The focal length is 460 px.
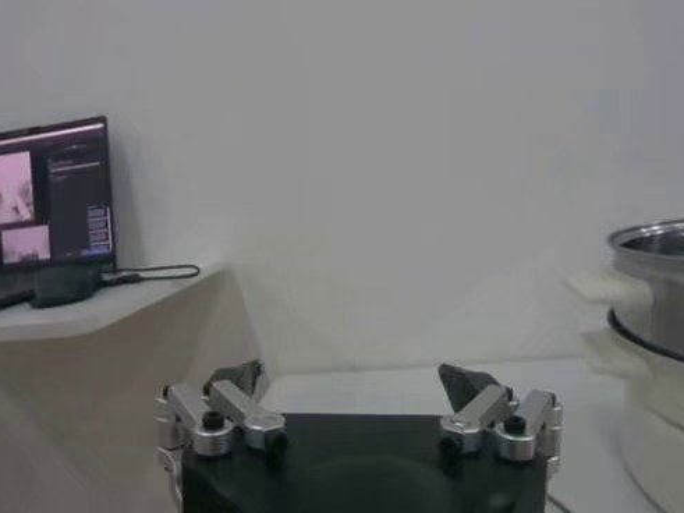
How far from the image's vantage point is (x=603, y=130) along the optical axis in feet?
2.120

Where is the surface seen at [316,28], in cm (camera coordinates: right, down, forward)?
(-3.9, -34.6, 69.6)

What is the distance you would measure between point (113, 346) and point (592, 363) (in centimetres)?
77.1

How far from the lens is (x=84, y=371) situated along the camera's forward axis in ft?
2.772

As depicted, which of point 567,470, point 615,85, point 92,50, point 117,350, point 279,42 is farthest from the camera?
point 117,350

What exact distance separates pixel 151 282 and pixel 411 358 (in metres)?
0.409

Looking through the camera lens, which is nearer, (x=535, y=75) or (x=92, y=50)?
(x=535, y=75)

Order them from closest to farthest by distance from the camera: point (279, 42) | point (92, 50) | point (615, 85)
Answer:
point (615, 85), point (279, 42), point (92, 50)

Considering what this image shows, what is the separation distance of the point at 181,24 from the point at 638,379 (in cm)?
77.6

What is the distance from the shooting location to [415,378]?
0.681m

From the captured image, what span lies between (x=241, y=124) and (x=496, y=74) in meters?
0.394

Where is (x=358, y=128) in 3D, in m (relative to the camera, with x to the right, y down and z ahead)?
(0.025, -0.195, 0.703)

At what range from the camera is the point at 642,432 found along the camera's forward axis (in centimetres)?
39.0

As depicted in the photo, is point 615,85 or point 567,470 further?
point 615,85

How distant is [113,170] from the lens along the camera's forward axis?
78.3 cm

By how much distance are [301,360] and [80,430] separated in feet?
1.556

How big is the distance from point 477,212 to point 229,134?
410 mm

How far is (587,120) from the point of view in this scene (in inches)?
25.52

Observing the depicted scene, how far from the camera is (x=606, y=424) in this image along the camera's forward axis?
0.506 metres

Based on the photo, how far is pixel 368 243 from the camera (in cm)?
72.4

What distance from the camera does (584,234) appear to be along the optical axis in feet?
2.187

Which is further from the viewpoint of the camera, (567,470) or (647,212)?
(647,212)

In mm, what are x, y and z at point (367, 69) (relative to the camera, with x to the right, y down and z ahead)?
(37, -282, 690)
